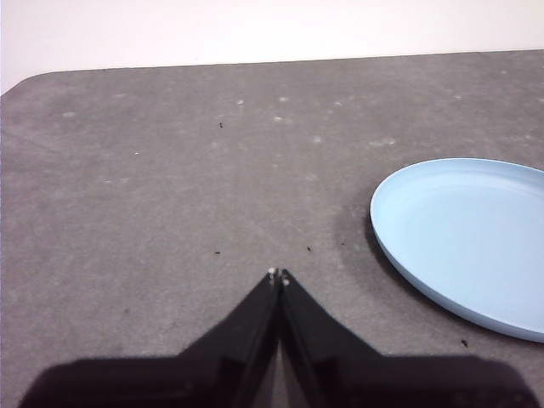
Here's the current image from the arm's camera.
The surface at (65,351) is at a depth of 0.233 metres.
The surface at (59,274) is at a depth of 0.284 metres.
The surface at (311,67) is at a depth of 0.681 metres.
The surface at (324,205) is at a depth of 0.351 metres.
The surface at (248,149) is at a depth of 0.440 metres.
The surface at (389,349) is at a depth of 0.232 metres.
